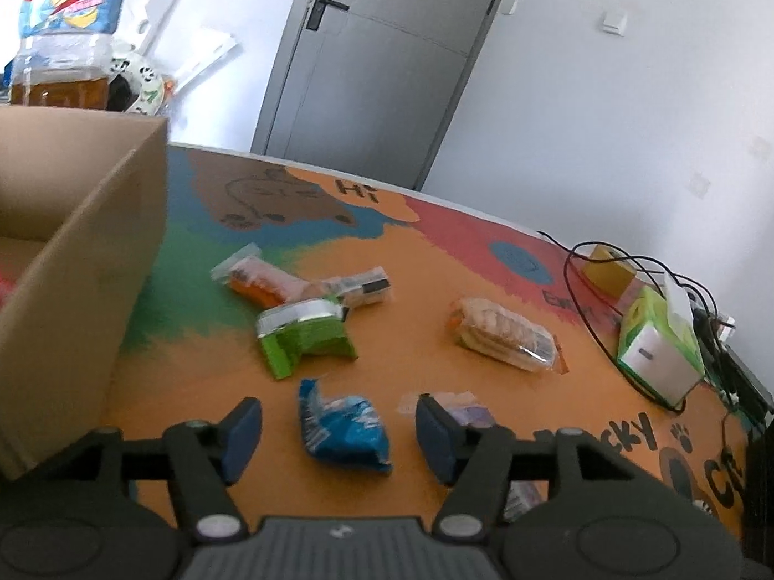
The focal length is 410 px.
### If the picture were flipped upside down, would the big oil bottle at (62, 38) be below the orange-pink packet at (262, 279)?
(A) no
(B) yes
(B)

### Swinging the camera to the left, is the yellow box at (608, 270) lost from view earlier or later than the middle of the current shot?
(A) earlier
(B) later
(A)

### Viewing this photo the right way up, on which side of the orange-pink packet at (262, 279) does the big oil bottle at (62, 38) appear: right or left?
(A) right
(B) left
(B)

